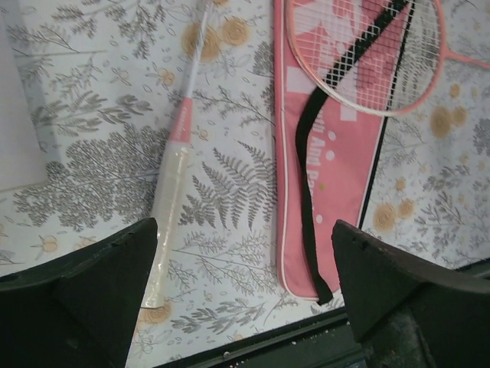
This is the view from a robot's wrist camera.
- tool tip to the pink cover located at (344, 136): 261 millimeters
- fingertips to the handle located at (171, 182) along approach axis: 106 millimeters
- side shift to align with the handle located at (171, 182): left by 70 millimeters
